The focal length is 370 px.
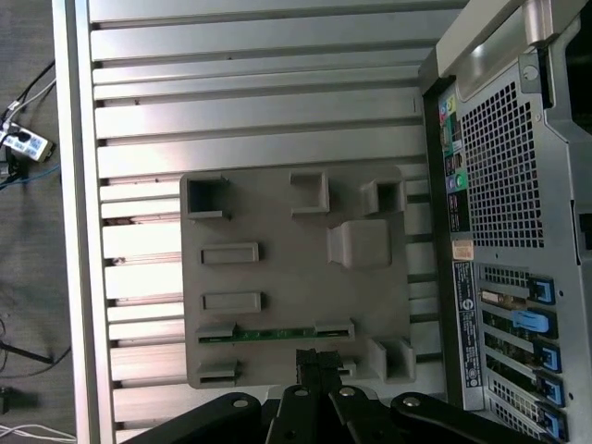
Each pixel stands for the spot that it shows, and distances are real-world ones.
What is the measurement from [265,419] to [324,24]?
37.4 cm

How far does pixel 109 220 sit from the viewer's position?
1.188 ft

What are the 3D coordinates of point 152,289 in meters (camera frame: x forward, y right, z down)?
(0.358, -0.139, 0.060)

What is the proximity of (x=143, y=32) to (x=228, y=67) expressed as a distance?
93 millimetres

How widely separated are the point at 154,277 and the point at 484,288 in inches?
12.24

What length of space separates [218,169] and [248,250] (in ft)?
0.29

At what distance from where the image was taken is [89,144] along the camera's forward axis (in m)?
0.36

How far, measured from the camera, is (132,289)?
358mm

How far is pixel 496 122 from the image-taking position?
26.7cm

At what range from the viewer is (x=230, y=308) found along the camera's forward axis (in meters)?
0.34

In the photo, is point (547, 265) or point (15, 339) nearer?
point (547, 265)

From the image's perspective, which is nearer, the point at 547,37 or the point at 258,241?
the point at 547,37

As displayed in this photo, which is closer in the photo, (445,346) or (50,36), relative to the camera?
(445,346)

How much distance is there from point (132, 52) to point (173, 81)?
51mm

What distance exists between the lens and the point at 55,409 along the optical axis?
115.3 centimetres

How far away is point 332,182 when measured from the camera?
360mm

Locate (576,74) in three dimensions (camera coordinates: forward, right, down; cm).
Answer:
(35.4, 27.5, -14.9)

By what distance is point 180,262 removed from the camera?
0.36 meters

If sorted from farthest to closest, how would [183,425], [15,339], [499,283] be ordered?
1. [15,339]
2. [499,283]
3. [183,425]

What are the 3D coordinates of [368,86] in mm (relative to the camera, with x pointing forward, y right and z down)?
(371, 75, -143)

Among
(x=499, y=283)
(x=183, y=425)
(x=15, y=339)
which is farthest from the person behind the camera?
(x=15, y=339)

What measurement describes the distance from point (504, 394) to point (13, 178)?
1.36 meters

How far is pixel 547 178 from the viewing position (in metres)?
0.22
